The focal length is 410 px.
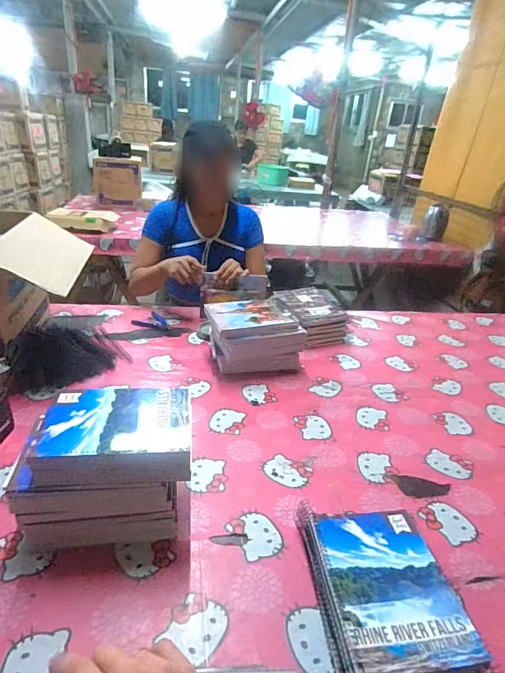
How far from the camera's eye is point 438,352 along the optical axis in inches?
48.82

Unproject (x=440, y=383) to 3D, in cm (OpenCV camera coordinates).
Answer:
(49.9, 12.5, 108.9)

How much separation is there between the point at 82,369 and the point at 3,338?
0.598 ft

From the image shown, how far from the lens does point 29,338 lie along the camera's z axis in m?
1.049

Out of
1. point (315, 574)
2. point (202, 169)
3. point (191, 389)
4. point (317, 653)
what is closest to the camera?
point (317, 653)

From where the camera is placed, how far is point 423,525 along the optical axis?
67.1cm

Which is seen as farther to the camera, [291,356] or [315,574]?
[291,356]

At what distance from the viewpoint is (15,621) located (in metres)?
0.497

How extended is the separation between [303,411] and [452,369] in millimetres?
510

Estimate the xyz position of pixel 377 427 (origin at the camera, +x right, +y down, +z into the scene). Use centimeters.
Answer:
(27.0, 19.7, 89.2)

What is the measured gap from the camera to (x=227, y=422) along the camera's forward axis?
861 millimetres

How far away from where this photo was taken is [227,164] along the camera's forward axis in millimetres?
1356

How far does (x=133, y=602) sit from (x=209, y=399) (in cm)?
44.8

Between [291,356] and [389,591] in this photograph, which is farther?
[291,356]

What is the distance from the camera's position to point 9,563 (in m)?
0.558

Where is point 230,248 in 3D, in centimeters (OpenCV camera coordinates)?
(-7.9, -30.7, 144.0)

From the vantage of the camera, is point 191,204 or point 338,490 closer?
point 338,490

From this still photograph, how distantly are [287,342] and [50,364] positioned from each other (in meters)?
0.572

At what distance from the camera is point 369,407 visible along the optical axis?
957 mm

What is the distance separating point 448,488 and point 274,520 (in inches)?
13.27

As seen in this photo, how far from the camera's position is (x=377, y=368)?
3.715 ft

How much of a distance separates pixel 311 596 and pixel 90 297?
2.524m

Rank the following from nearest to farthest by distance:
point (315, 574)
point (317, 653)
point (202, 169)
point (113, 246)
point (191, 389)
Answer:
point (317, 653)
point (315, 574)
point (191, 389)
point (202, 169)
point (113, 246)
